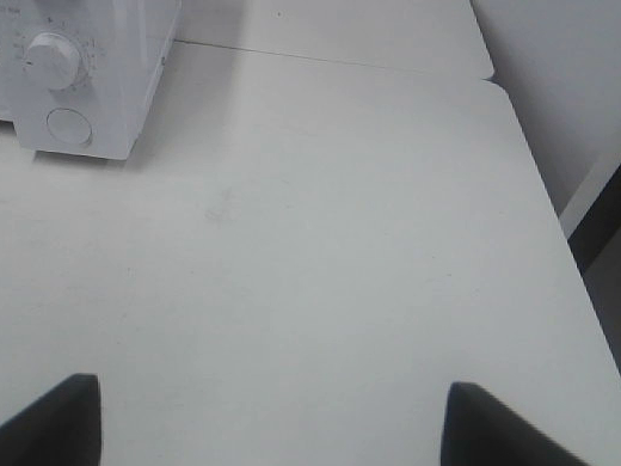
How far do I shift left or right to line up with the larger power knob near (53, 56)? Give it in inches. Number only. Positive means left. 6.1
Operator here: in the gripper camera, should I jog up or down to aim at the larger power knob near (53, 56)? up
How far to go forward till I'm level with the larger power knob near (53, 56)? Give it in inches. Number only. 14.0
